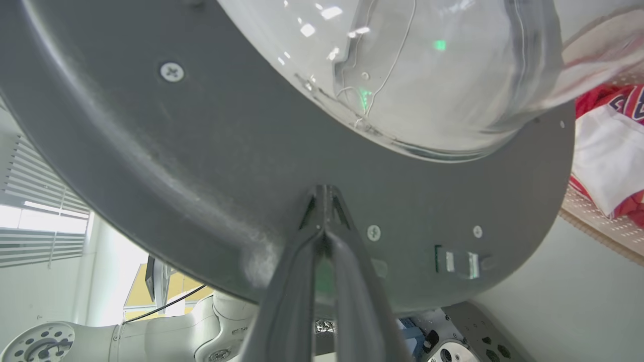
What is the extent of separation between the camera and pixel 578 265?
1.368 ft

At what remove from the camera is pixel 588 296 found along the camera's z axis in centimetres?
40.0

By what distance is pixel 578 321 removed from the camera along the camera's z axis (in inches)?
15.81

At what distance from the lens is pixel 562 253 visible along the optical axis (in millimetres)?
439

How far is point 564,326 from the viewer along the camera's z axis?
1.328 ft

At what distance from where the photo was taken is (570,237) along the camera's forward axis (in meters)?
0.431

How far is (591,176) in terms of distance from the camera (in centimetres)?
35.2
